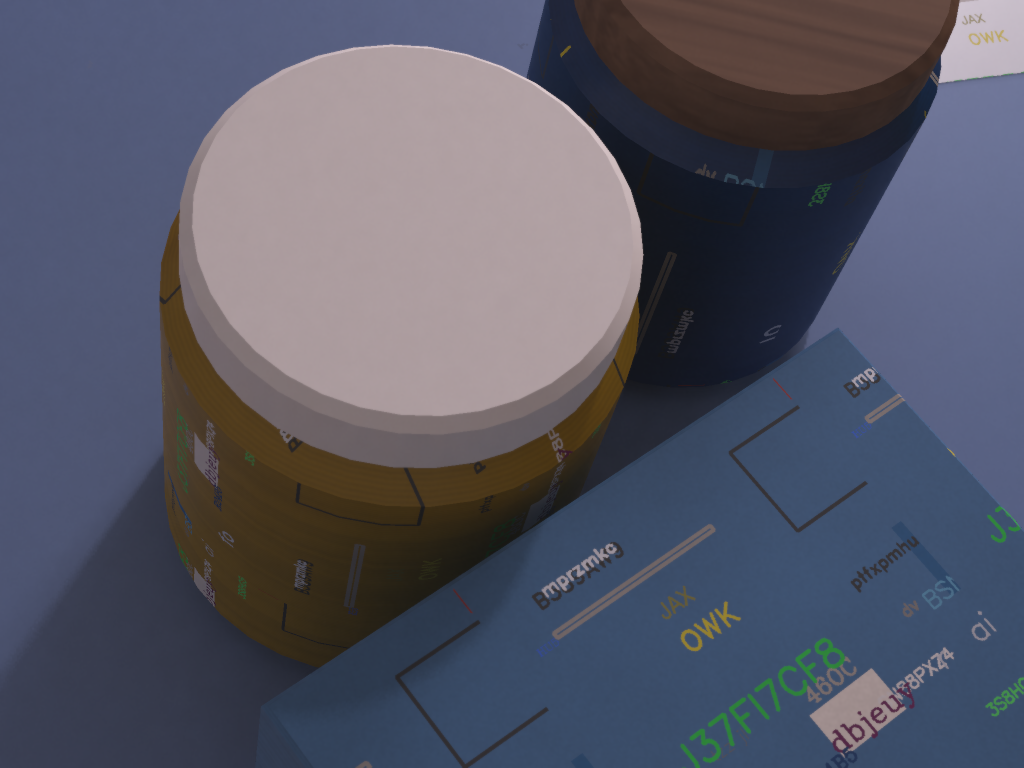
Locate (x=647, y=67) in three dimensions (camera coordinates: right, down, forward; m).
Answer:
(0.023, -0.054, 0.320)

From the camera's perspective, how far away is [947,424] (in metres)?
0.41

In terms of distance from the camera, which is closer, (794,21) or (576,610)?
(576,610)

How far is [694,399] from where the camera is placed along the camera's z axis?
0.40 metres

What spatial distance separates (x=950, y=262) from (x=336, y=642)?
0.568 feet

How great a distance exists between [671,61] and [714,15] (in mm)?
13

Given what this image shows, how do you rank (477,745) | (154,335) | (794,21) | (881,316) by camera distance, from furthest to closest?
(881,316), (154,335), (794,21), (477,745)

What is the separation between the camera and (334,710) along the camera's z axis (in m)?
0.28

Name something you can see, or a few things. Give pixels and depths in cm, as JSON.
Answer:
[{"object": "jar", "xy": [385, 335], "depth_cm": 28.1}]

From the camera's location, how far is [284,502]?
0.975ft

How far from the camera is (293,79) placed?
0.30 metres

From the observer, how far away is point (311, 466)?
0.945 ft

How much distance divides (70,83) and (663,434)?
0.495 ft

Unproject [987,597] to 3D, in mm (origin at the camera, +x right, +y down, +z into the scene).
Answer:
(76, 34, 300)

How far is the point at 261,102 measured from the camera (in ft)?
0.98

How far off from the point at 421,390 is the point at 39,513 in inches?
4.71

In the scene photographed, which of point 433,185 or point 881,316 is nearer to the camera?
point 433,185

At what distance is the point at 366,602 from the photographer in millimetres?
322
